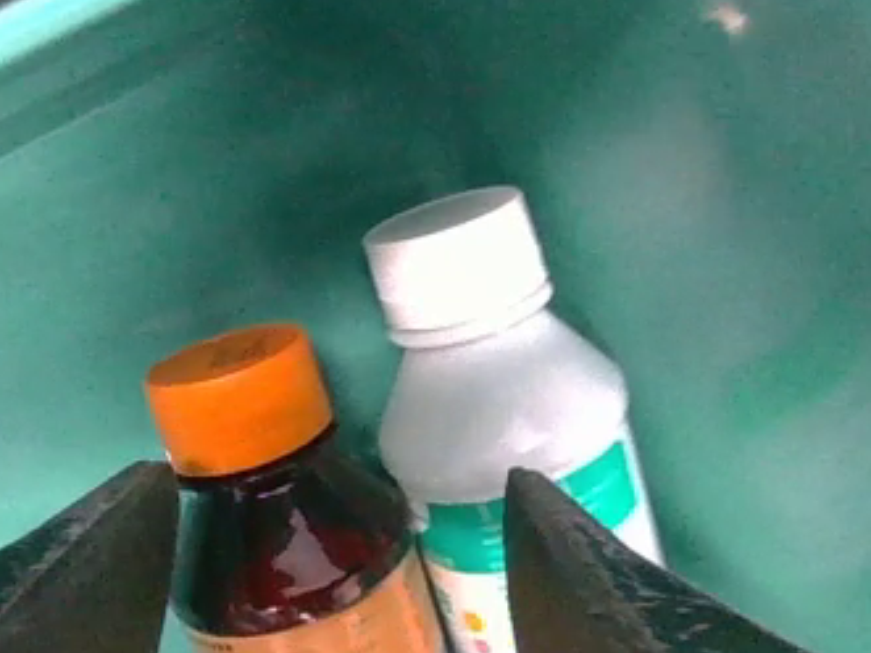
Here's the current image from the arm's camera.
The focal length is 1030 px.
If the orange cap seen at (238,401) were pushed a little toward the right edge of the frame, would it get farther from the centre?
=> no
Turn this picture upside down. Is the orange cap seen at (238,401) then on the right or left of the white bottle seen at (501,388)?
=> right
